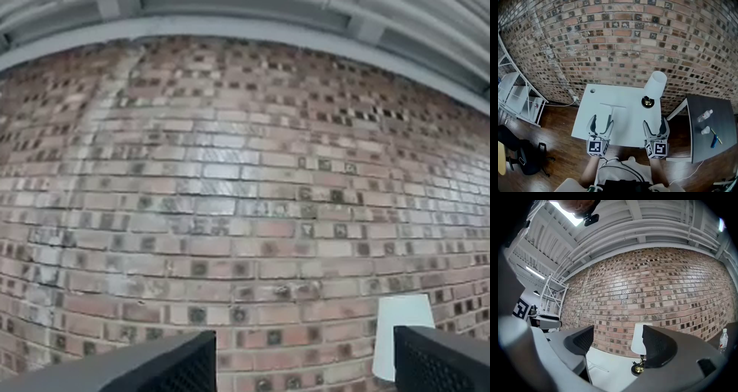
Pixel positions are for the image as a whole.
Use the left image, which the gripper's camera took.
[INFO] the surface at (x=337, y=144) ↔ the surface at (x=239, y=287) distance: 0.614 m.
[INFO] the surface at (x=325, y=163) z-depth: 0.731 m.
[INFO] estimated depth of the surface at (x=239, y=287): 0.560 m.
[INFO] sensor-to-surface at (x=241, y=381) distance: 0.453 m.
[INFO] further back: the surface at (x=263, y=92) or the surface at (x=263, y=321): The surface at (x=263, y=92).
